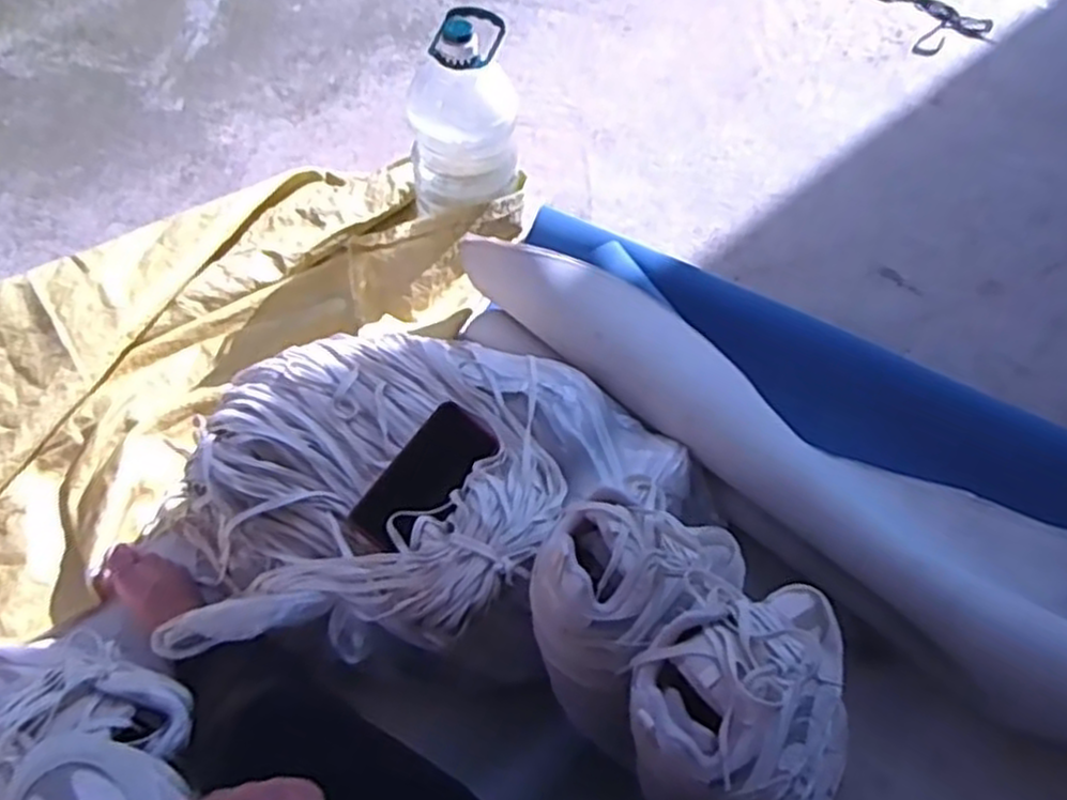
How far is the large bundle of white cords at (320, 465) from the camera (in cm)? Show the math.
Opposite edges: (159, 519), (557, 517)
Actual size ≈ 41.5 cm
Size in the image = √((557 - 159)² + (519 - 517)²) = 398 px
Focal length ≈ 790 px
Depth = focal length · actual size / size in the image = 790 · 41.5 / 398 = 82.4 cm
